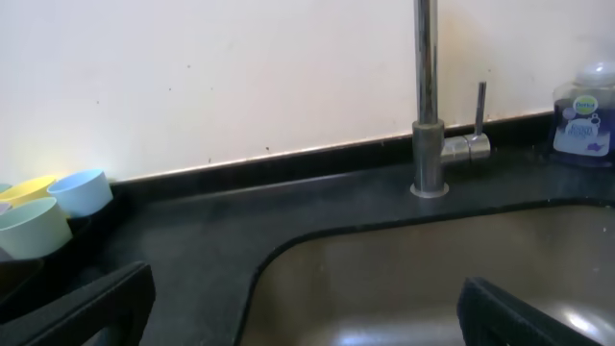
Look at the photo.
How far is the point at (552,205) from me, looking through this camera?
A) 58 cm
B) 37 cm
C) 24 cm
B) 37 cm

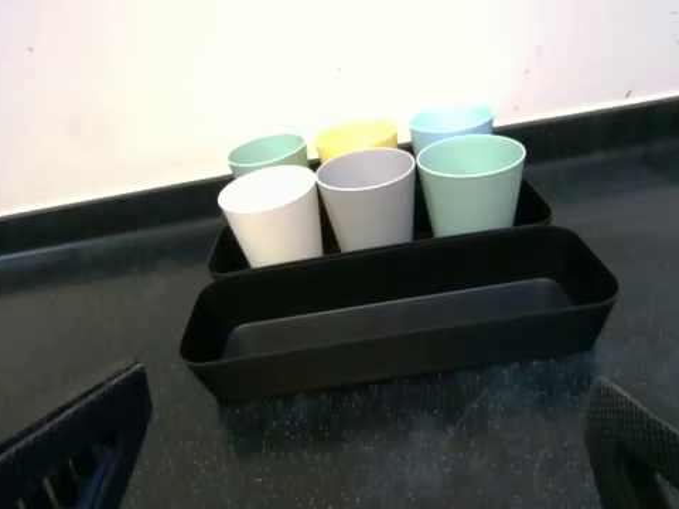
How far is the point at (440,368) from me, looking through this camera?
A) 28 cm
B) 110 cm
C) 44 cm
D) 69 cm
A) 28 cm

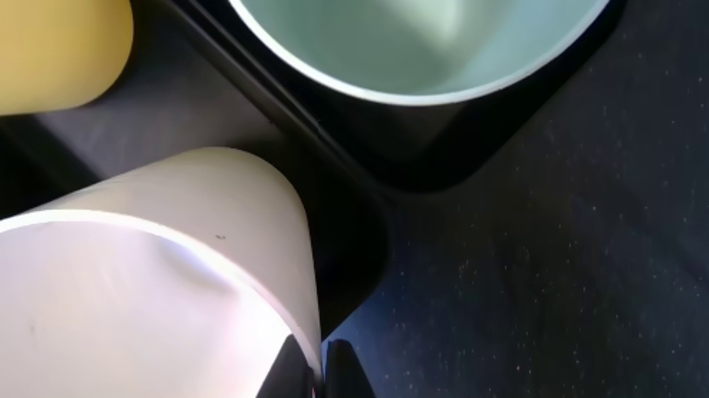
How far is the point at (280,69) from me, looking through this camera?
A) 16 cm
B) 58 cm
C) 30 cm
A) 16 cm

